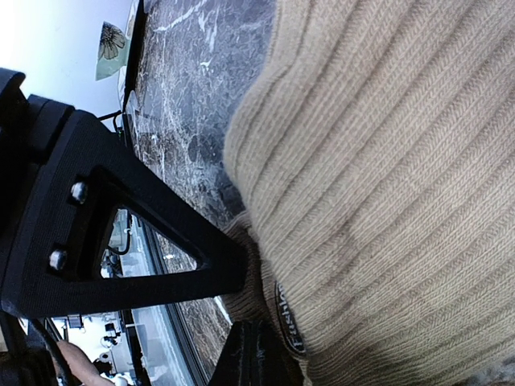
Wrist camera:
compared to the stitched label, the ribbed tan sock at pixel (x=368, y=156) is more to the right in this shot.
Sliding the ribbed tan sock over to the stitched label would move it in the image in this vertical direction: down.
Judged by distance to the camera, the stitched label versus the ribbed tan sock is farther.
